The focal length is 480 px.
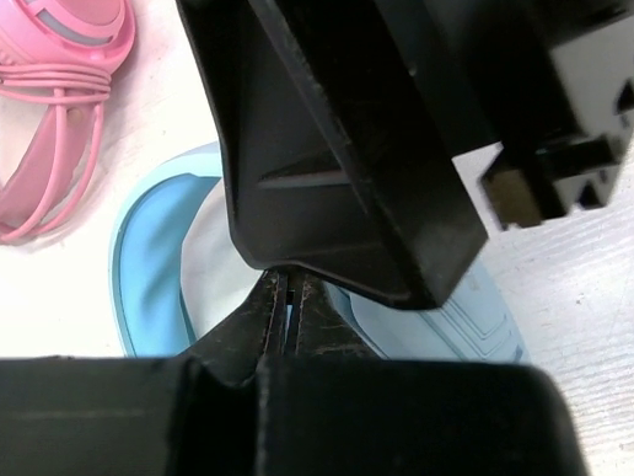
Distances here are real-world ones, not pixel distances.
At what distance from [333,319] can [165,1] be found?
312 mm

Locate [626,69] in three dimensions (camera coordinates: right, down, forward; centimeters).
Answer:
(4.9, -2.7, 7.6)

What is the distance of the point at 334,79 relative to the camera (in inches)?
2.58

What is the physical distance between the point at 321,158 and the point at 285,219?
0.024m

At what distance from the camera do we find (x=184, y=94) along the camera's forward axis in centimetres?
31.6

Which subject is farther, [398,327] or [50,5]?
[50,5]

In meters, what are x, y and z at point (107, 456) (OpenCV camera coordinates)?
(-0.013, 0.014, 0.031)

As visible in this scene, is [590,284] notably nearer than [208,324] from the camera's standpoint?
Yes

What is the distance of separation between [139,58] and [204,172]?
0.185 m

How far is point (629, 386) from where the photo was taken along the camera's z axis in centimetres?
21.5

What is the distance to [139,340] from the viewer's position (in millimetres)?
255

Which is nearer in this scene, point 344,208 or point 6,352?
point 344,208

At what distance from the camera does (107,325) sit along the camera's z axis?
323mm

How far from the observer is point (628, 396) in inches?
8.47

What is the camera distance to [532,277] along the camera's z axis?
233 millimetres

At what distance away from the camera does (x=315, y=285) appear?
123 millimetres

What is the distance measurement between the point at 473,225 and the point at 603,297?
0.175 meters

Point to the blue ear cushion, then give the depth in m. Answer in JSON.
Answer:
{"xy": [146, 269], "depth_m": 0.250}
